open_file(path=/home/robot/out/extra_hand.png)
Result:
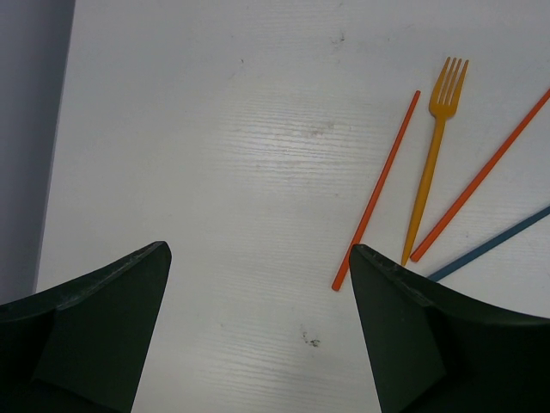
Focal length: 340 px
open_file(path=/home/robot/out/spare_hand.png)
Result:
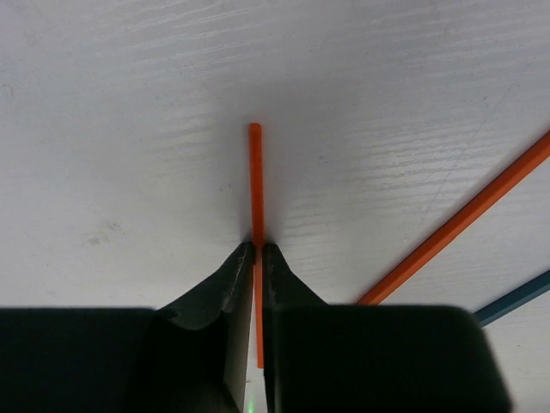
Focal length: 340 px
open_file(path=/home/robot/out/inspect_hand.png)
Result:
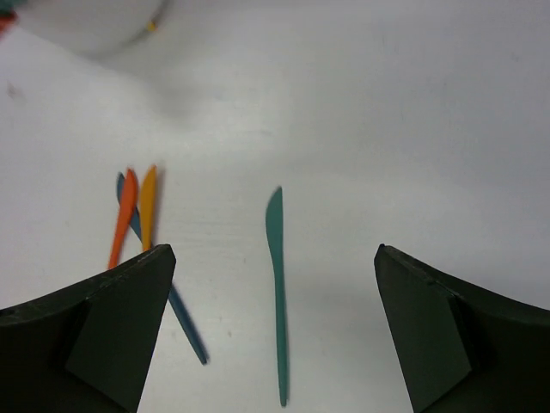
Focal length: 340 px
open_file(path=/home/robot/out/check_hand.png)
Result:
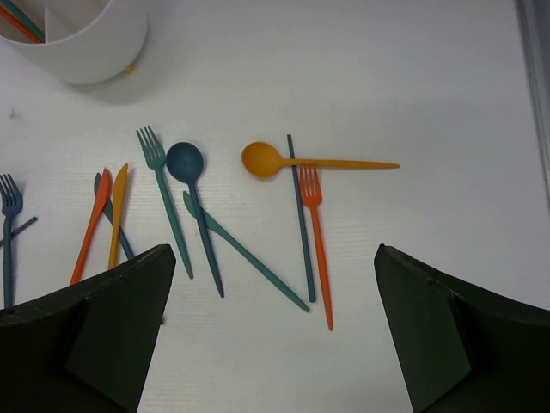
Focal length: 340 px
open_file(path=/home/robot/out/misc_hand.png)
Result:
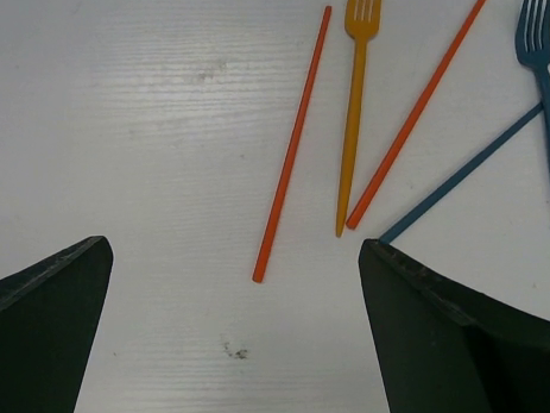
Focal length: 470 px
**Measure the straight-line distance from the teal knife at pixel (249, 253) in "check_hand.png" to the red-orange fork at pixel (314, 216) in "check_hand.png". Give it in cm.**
Estimated: 8.0 centimetres.

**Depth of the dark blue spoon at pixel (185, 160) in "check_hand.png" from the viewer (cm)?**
37.4 centimetres or so.

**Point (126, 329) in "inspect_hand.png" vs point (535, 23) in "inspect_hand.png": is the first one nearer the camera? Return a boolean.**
True

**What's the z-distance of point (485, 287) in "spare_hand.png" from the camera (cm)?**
I'd say 16.8 centimetres.

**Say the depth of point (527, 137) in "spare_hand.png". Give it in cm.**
10.6 centimetres or so.

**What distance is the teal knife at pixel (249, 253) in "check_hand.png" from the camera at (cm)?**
The camera is 36.7 centimetres from the teal knife at pixel (249, 253) in "check_hand.png".

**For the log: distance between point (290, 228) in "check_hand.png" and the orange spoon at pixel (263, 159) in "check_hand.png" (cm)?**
Approximately 8.1 centimetres.

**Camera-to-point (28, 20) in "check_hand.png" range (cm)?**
Its depth is about 33.8 centimetres.

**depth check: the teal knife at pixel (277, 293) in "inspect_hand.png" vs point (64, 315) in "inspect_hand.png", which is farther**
That would be the teal knife at pixel (277, 293) in "inspect_hand.png".

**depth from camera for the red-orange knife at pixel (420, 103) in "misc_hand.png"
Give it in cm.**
That's 30.6 centimetres.

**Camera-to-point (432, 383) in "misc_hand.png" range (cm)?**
Somewhere near 9.3 centimetres.

